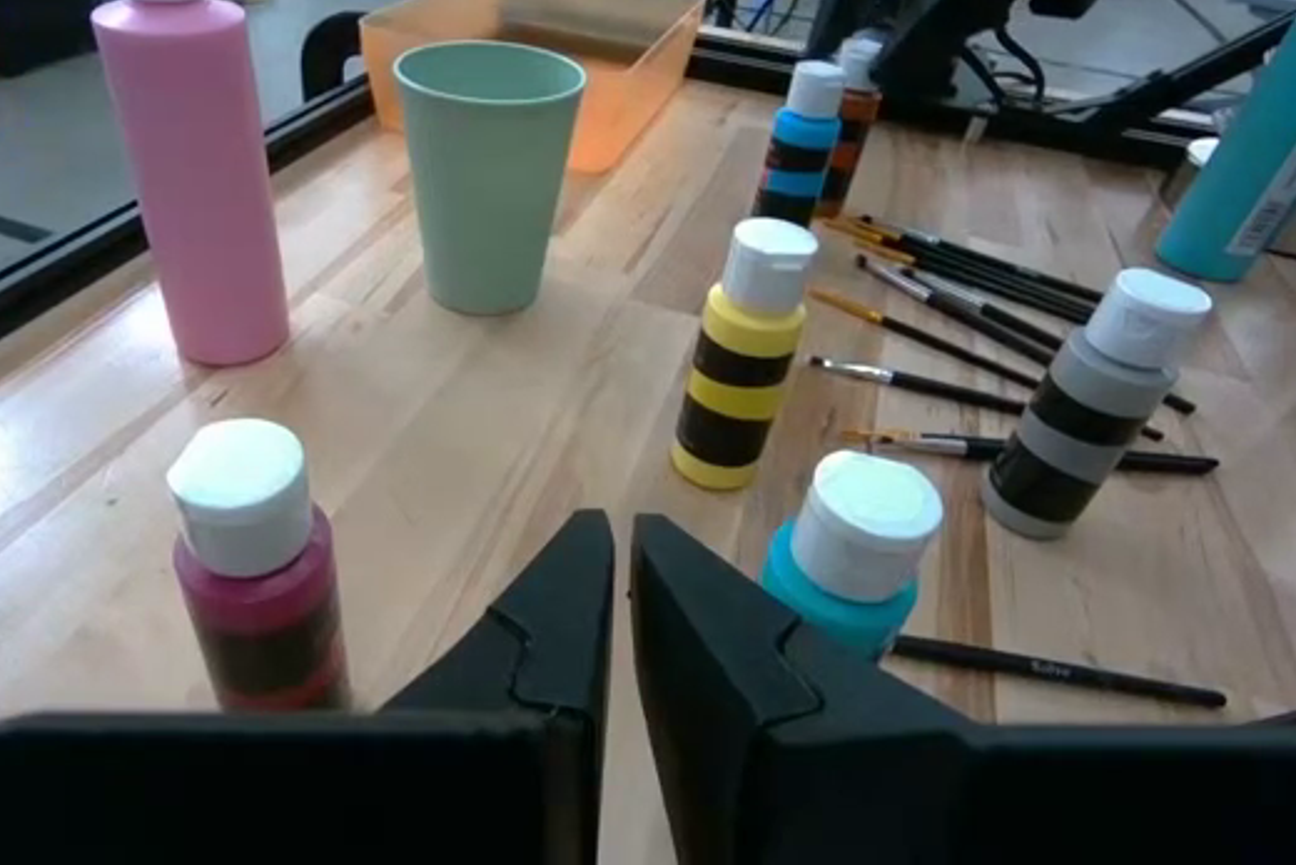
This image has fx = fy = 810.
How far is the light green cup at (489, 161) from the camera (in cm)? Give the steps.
Real span ≈ 12.5 cm
Edges: (489, 43), (489, 312)
Span in pixels = 312 − 43 = 269 px
Distance from the camera = focal length × real span ÷ span in pixels = 810 × 12.5 ÷ 269 = 37.6 cm
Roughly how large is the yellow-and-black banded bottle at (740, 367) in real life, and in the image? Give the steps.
Real span ≈ 10.1 cm
Edges: (711, 486), (777, 220)
Span in pixels = √((777 − 711)² + (486 − 220)²) = 274 px
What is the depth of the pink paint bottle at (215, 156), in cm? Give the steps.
Real span ≈ 4.6 cm
Edges: (136, 176), (261, 145)
Span in pixels = √((261 − 136)² + (176 − 145)²) = 129 px
Distance from the camera = focal length × real span ÷ span in pixels = 810 × 4.6 ÷ 129 = 28.9 cm
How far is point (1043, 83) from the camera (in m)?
0.68
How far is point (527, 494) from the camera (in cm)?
29.6
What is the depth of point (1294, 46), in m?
0.42
